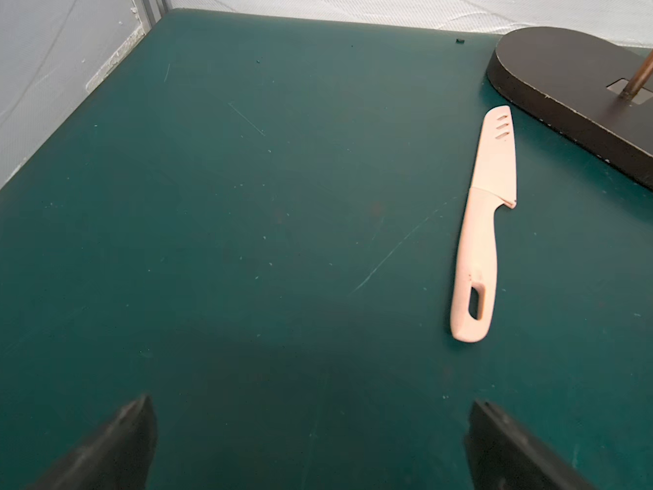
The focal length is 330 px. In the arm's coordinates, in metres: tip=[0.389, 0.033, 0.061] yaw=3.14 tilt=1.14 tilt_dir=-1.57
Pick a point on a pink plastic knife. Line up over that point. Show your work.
Pink plastic knife: at (482, 225)
Where the gripper would land: (312, 450)
Gap right in the picture ≈ 0.104 m
Gap up in the picture ≈ 0.108 m
Picture right, in the arm's axes = (cos(yaw), sin(yaw)) = (cos(3.14), sin(3.14)) = (-1.000, 0.002)
Picture up, in the arm's axes = (-sin(yaw), cos(yaw)) = (-0.002, -1.000)
Move = gap right × picture right + gap up × picture up = 0.104 × (-1.000, 0.002) + 0.108 × (-0.002, -1.000) = (-0.104, -0.108) m
New position = tip + move = (0.389, 0.033) + (-0.104, -0.108) = (0.285, -0.075) m
Length of the move = √((-0.104)² + (-0.108)²) = 0.150 m
Already lined up (within 0.02 m)? 0.150 ≥ 0.02, so no
